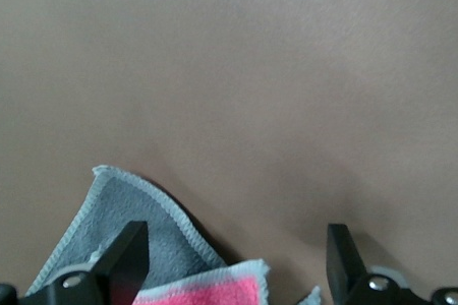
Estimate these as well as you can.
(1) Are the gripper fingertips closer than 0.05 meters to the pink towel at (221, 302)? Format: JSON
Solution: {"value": true}
